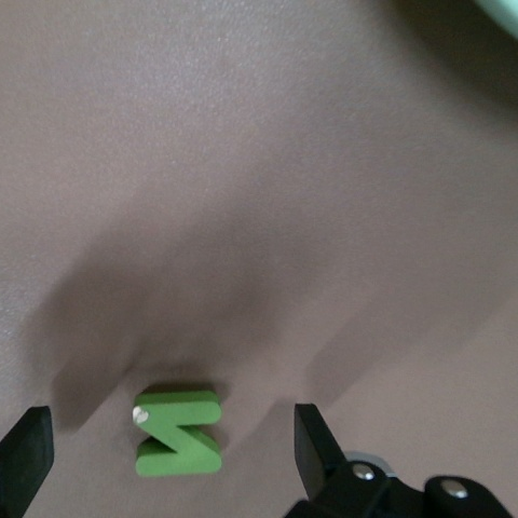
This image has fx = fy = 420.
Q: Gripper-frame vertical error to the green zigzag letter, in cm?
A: down: 0.2
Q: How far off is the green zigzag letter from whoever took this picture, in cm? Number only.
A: 15.1
